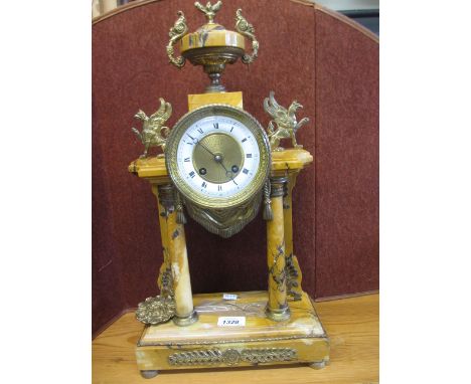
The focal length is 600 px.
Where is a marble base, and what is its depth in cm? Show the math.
Position in the image: (234, 340)
Edges: (138, 344), (323, 330)
Span in the image = √((323 - 138)² + (344 - 330)²) = 186 px
Physical span ≈ 23.1 cm
Distance = focal length · physical span / span in the image = 600 · 23.1 / 186 = 74.5 cm
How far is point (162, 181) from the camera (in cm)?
73.2
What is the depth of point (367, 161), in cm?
88.4
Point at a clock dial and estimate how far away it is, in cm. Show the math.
Position in the image: (217, 156)
Edges: (174, 127), (262, 186)
Span in the image = √((262 - 174)² + (186 - 127)²) = 106 px
Physical span ≈ 12.6 cm
Distance = focal length · physical span / span in the image = 600 · 12.6 / 106 = 71.3 cm
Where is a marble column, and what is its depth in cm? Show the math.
Position in the image: (277, 254)
Edges: (276, 177), (277, 321)
Span in the image = √((277 - 276)² + (321 - 177)²) = 144 px
Physical span ≈ 18.3 cm
Distance = focal length · physical span / span in the image = 600 · 18.3 / 144 = 76.2 cm
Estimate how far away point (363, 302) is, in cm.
90.9
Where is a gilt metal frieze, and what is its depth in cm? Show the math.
Position in the image: (231, 356)
Edges: (168, 359), (296, 354)
Span in the image = √((296 - 168)² + (359 - 354)²) = 128 px
Physical span ≈ 15.9 cm
Distance = focal length · physical span / span in the image = 600 · 15.9 / 128 = 74.5 cm
